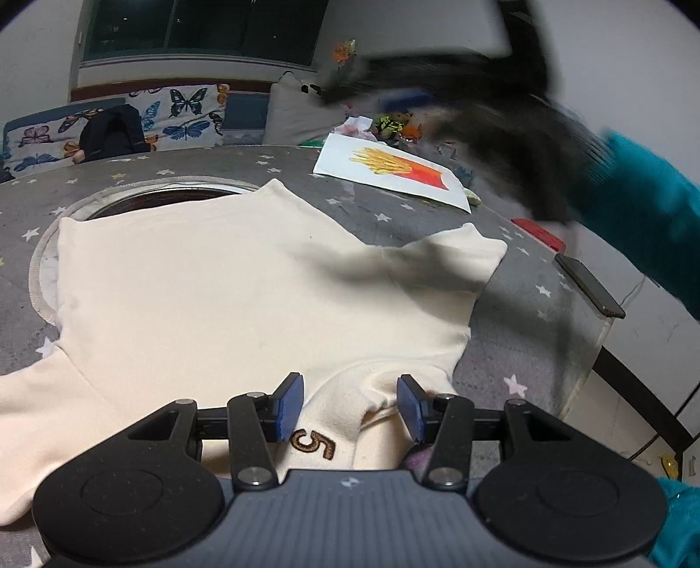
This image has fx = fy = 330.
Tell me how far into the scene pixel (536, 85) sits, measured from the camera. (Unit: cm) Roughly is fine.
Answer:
15
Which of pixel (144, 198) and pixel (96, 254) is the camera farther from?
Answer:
pixel (144, 198)
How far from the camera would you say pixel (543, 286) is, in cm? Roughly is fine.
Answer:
38
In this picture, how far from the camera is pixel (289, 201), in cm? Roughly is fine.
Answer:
37
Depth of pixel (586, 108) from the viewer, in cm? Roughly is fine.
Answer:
110
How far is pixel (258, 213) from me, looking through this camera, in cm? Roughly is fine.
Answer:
34
